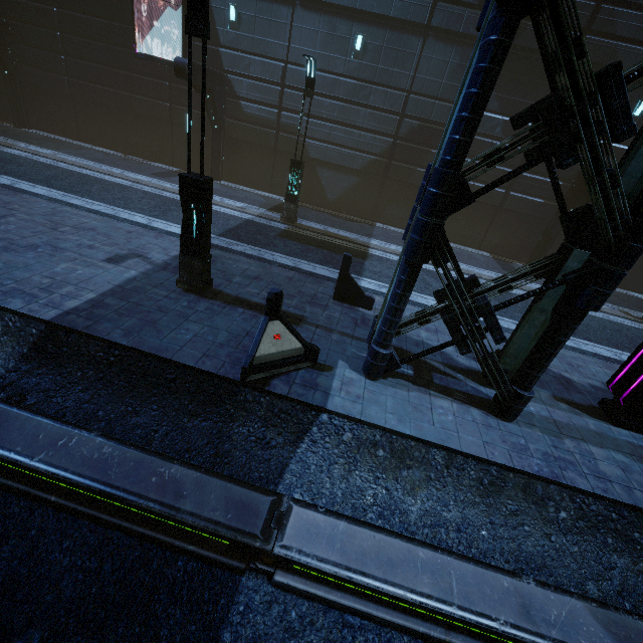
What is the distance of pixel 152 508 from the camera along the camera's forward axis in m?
3.81

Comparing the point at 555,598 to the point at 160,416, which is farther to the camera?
the point at 160,416

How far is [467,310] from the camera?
524 centimetres

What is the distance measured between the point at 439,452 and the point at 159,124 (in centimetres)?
2116

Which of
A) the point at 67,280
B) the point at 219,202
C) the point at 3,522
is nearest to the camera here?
the point at 3,522

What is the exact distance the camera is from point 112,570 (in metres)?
3.81

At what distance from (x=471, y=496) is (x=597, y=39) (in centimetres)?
1811

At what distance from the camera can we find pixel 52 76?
17.5 meters

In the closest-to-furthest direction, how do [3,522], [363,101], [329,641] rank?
[329,641] < [3,522] < [363,101]

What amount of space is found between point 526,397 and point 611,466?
1837 mm

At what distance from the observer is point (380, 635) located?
3.83m

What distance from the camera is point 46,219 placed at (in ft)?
29.6

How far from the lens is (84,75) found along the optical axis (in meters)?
17.2

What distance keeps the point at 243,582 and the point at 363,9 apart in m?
19.4

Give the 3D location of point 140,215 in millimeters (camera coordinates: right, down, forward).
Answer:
(-6139, -3588, 10883)

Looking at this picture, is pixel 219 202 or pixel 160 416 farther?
pixel 219 202

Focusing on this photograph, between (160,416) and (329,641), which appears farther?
(160,416)

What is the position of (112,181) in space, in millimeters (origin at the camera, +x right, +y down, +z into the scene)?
(-8852, -5923, 13586)

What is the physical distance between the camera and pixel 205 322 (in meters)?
6.54

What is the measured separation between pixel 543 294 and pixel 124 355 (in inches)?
291

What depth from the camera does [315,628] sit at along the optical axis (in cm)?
376

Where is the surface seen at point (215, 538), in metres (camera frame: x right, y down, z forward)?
(-1.26, 2.56, 3.81)

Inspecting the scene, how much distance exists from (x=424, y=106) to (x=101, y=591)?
18.7 metres
